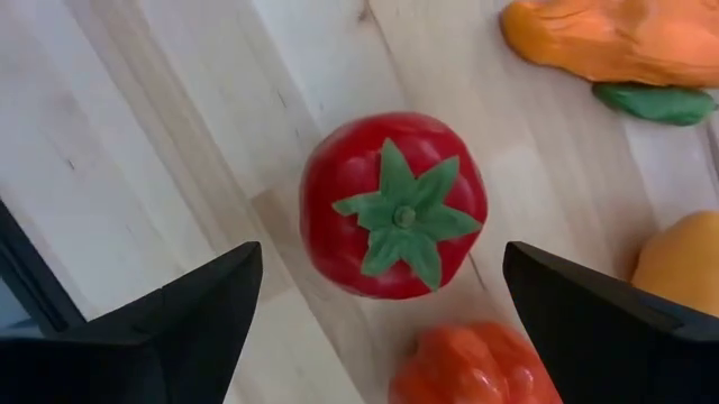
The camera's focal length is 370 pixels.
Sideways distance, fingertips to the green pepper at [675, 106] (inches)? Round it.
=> Around 5 inches right.
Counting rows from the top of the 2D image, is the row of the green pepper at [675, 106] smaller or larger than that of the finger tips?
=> The row number is smaller for the green pepper at [675, 106].
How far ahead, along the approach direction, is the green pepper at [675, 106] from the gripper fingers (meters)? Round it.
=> 0.07 meters forward.
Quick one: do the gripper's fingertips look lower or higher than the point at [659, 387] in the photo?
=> In the photo, the gripper's fingertips appear higher than the point at [659, 387].
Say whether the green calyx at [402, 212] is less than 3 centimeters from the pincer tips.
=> Yes
